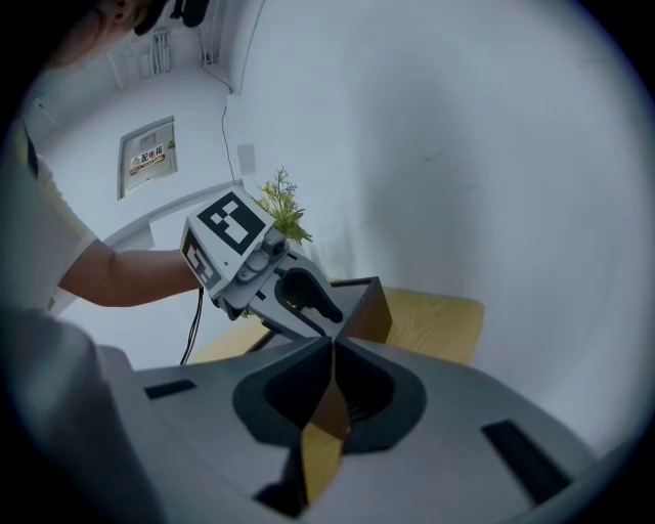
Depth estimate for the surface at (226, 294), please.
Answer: Maybe 13.5 centimetres.
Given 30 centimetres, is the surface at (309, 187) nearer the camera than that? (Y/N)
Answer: N
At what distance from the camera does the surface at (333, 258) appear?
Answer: 52.5 centimetres or so.
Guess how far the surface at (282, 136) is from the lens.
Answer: Estimated at 47.6 centimetres.
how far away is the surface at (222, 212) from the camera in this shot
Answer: Depth: 12.5 centimetres.
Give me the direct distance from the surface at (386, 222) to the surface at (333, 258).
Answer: ~25.9 centimetres
